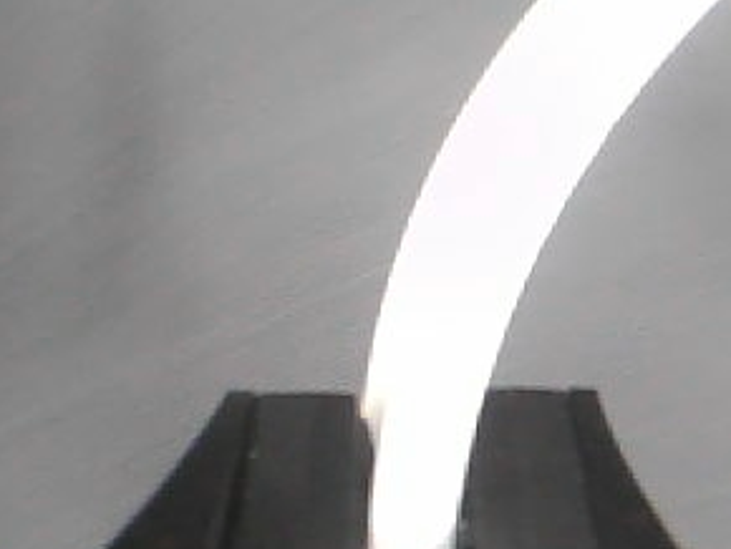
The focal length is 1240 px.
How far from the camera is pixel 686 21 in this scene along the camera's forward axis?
0.335 feet

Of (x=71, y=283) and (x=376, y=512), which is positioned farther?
(x=71, y=283)

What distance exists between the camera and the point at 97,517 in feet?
1.018

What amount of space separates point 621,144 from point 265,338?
0.107 metres

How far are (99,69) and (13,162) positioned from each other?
0.032 metres

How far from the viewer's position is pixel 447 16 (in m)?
0.329

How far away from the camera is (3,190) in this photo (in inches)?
12.37

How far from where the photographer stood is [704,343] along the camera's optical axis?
32.8 centimetres

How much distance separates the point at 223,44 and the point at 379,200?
0.058 metres

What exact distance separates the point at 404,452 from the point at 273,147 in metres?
0.225

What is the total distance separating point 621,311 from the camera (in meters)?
0.327

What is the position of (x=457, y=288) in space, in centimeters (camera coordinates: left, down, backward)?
(-0.8, 0.1, -10.6)

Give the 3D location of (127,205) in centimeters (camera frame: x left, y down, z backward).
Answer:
(6.0, -1.8, -31.7)

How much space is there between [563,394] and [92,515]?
22.2 centimetres

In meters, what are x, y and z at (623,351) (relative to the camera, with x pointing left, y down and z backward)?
(-0.067, 0.020, -0.327)

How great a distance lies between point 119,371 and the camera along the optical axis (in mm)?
314

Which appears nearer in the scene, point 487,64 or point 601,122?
point 601,122

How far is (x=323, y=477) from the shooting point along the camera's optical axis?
102 mm

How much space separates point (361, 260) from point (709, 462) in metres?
0.102

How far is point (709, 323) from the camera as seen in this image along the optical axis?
329 mm

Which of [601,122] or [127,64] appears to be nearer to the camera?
[601,122]
